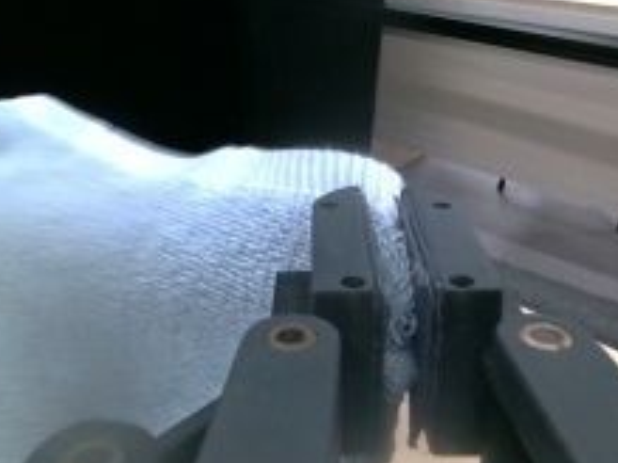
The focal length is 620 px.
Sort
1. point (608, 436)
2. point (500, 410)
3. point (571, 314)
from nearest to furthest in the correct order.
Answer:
point (608, 436), point (500, 410), point (571, 314)

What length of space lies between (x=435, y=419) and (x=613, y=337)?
1.572m

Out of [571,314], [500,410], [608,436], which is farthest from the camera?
[571,314]

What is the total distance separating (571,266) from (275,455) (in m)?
1.823

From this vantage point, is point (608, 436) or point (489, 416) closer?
point (608, 436)

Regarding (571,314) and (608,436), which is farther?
(571,314)

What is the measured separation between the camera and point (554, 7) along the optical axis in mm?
1331

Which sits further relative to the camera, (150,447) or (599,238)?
(599,238)

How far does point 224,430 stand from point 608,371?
1.55 inches

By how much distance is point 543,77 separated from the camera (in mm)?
1487

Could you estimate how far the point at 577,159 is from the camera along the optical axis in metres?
1.515

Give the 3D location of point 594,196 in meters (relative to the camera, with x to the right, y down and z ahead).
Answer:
(0.722, -0.090, 1.526)

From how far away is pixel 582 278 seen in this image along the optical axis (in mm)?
1670

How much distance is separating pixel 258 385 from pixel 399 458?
1.323ft

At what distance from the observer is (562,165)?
5.073 ft

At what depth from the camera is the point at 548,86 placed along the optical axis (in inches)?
58.59

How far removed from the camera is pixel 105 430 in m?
0.059

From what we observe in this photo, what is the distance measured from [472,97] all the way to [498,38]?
22.06 inches

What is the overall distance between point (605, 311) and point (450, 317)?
5.420 feet

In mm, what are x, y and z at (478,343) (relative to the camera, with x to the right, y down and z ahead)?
(22, 14, 78)

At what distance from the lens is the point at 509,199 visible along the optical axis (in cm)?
207.2

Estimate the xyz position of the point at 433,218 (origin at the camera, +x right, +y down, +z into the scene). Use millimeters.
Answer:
(20, -2, 97)

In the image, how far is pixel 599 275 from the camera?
167.4 cm
